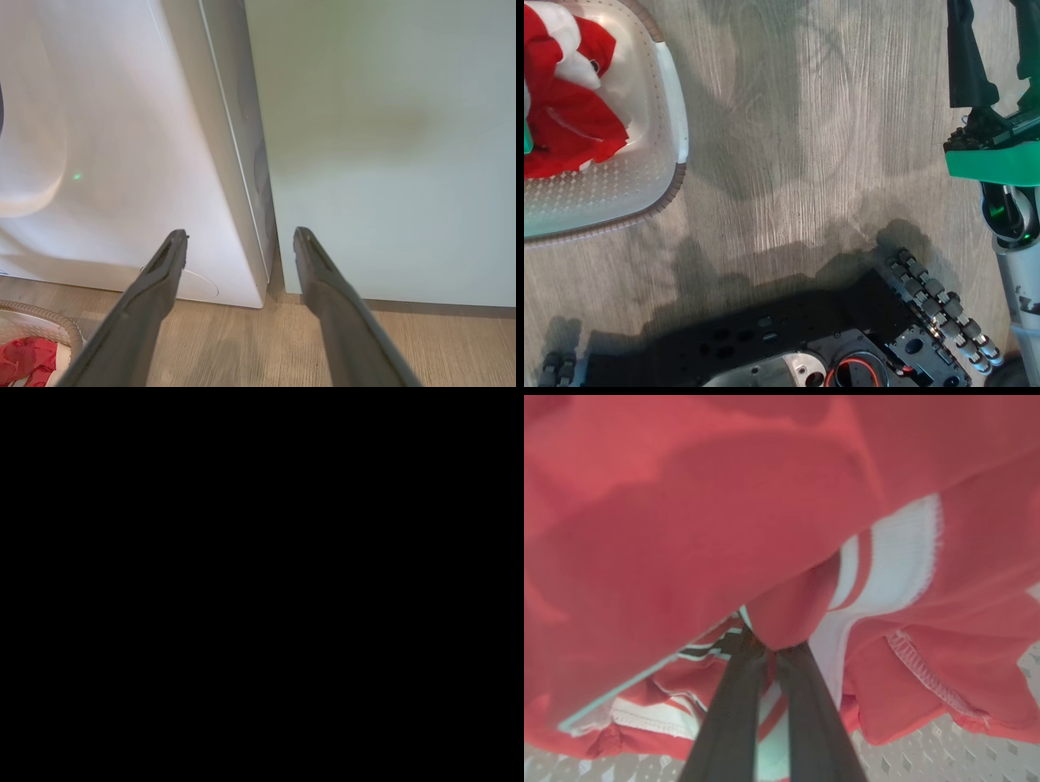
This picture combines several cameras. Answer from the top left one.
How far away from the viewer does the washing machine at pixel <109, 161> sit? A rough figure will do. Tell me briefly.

The range from the camera to the washing machine at pixel <109, 161> is 20cm.

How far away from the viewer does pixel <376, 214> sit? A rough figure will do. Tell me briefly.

The range from the camera to pixel <376, 214> is 21cm.

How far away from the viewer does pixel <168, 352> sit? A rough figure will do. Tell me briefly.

The range from the camera to pixel <168, 352> is 38cm.

